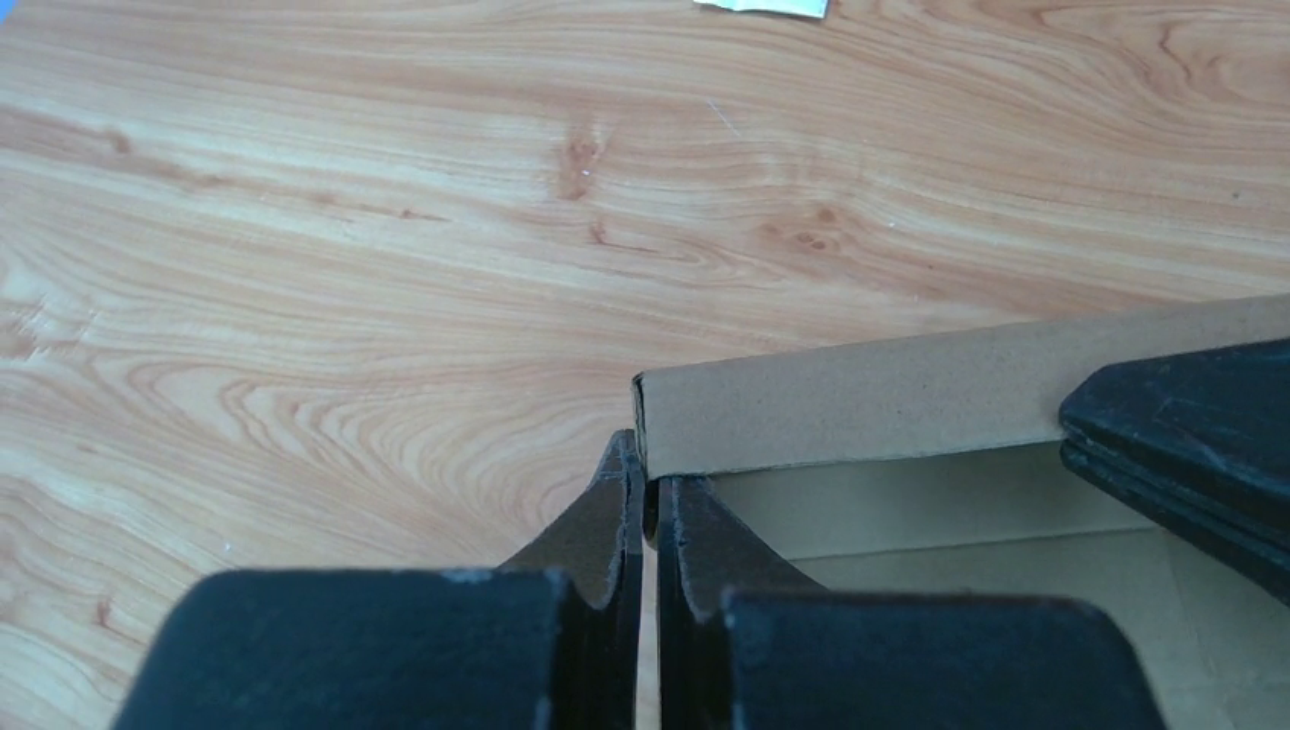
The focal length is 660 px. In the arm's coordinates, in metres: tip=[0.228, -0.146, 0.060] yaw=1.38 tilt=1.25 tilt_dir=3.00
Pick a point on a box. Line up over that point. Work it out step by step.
Box: at (875, 444)
Going straight down, the gripper lands at: (650, 448)
Offset right in the picture ≈ 0.045 m
Offset up in the picture ≈ -0.008 m
Picture right, in the arm's axes = (cos(yaw), sin(yaw)) = (cos(1.38), sin(1.38)) = (0.190, 0.982)
Picture up, in the arm's axes = (-sin(yaw), cos(yaw)) = (-0.982, 0.190)
Move = offset right × picture right + offset up × picture up = 0.045 × (0.190, 0.982) + (-0.008) × (-0.982, 0.190) = (0.016, 0.043) m
Target = tip + move = (0.228, -0.146) + (0.016, 0.043) = (0.244, -0.103) m
Distance to move = √(0.016² + 0.043²) = 0.046 m
Lined up to begin with (within 0.02 m)? 0.046 ≥ 0.02, so no
